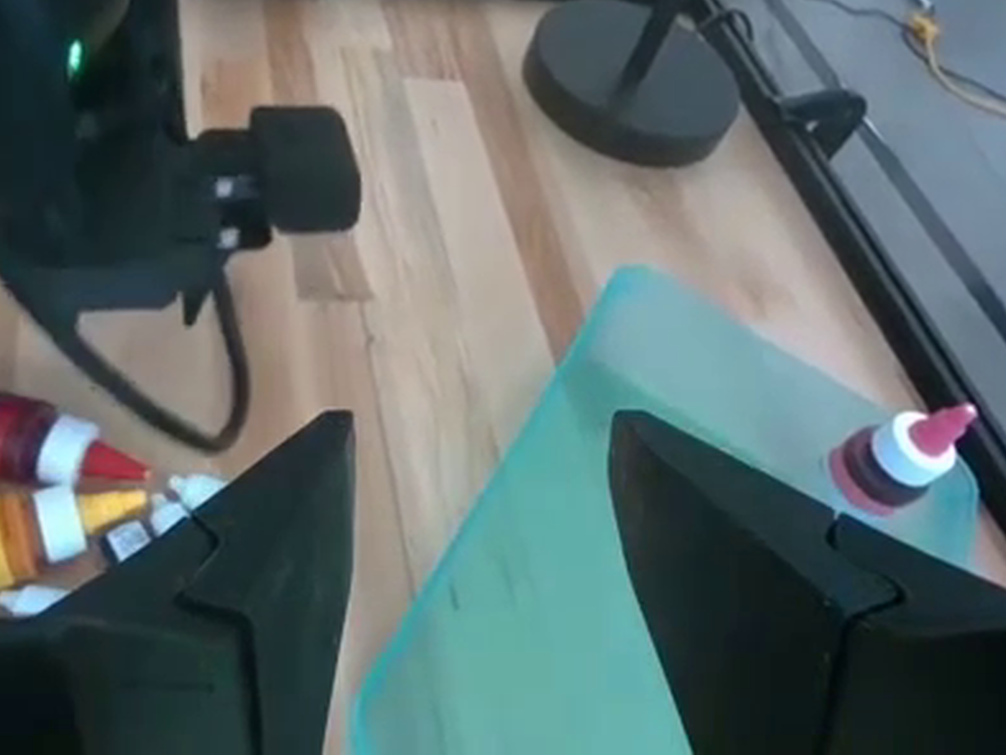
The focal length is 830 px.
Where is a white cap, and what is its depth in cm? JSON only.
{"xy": [75, 433], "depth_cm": 32.9}
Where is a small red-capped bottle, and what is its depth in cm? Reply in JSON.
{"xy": [894, 459], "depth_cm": 33.3}
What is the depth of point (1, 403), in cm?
32.7
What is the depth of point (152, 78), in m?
0.272
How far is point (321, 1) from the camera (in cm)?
58.8
